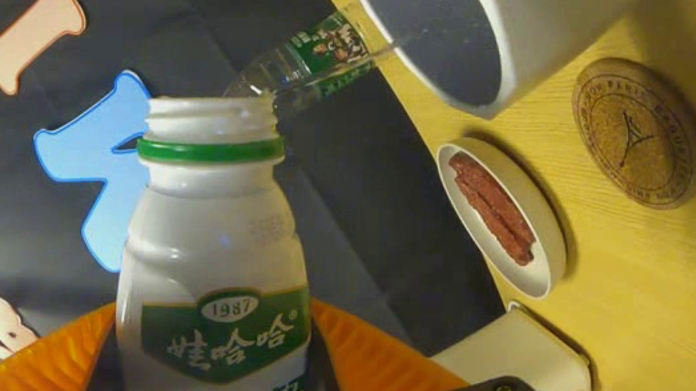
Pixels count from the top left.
Query: Need depth of the spot at x=554, y=222 from the camera. Roughly is fine. Tell me briefly.
Result: About 30 cm.
Query: depth check: the spot at x=273, y=389 beyond the spot at x=336, y=287? True or false?
Result: False
Query: need distance the spot at x=273, y=389 to the spot at x=336, y=287
Roughly is fine. Tell me briefly.
Result: Around 66 cm.
